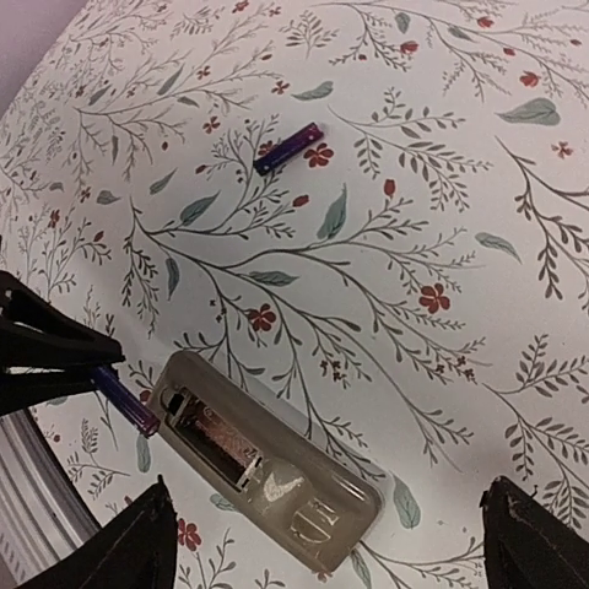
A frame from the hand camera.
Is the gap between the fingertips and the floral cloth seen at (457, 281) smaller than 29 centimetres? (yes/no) yes
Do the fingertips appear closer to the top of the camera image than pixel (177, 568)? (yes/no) Yes.
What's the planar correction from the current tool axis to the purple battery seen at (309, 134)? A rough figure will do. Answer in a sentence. In the tool frame, pointing the fingers straight at the purple battery seen at (309, 134) calls for a shift of 1 centimetre left and 7 centimetres up.
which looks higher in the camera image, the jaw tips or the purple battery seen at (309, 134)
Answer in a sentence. The purple battery seen at (309, 134) is higher in the camera image.
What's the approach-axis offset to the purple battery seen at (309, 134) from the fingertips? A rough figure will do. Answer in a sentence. Along the gripper's pointing direction, the purple battery seen at (309, 134) lies ahead of the fingertips by 18 centimetres.
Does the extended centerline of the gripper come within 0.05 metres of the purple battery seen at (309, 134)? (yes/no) no
